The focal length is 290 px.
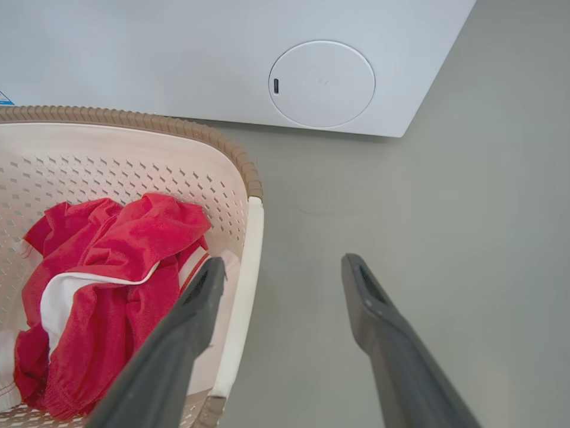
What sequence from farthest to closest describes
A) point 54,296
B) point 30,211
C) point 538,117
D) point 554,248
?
point 538,117, point 554,248, point 30,211, point 54,296

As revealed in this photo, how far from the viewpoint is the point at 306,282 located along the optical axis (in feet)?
1.086

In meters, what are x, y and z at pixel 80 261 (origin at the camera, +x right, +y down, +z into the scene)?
(-0.196, 0.045, 0.269)

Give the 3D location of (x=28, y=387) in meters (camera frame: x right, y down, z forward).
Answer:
(-0.197, 0.132, 0.202)

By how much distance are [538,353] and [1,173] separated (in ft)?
1.812

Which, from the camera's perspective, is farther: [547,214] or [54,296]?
[547,214]

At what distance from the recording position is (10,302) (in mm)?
259

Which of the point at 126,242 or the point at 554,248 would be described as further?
the point at 554,248

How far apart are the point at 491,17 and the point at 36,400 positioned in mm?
817

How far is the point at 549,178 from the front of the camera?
1.310 ft

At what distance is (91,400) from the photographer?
0.687ft

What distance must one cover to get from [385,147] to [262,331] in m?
0.297

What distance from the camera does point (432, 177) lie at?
401mm

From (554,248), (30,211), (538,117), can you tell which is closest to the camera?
(30,211)

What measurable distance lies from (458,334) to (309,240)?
19.3 cm

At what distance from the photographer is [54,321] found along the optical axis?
213 mm

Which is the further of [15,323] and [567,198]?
[567,198]

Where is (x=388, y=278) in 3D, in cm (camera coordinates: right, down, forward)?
(11.9, 7.5, 34.0)

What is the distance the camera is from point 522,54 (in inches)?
19.85

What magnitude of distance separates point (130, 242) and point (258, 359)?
0.172m

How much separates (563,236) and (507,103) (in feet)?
0.707

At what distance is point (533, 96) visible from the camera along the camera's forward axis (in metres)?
0.464

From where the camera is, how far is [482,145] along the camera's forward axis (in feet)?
1.386
